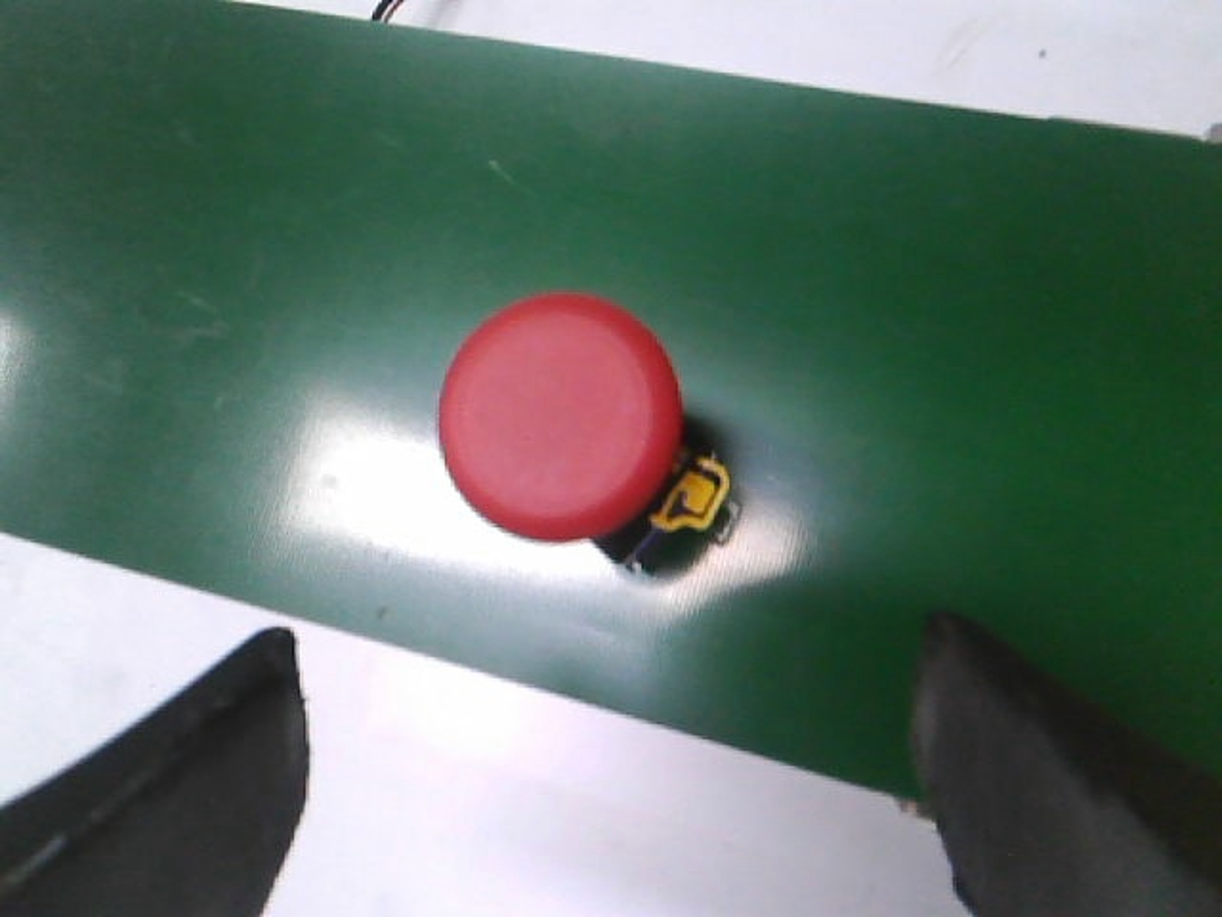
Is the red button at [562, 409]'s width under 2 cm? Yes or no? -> No.
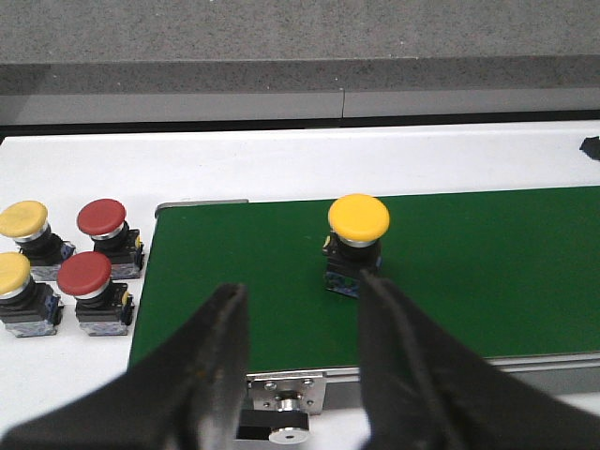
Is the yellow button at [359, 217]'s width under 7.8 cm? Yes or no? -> Yes.
